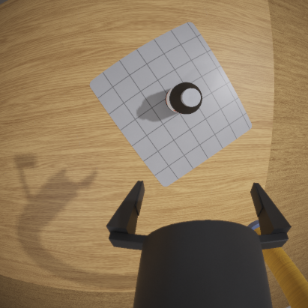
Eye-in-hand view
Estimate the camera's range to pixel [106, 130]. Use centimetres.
about 40.9 centimetres
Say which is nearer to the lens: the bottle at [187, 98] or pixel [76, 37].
the bottle at [187, 98]
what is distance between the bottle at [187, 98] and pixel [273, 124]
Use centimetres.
about 137.3 centimetres
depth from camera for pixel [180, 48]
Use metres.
about 0.364 metres
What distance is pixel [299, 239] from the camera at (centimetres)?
about 169.2 centimetres
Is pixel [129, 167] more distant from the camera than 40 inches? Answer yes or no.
no
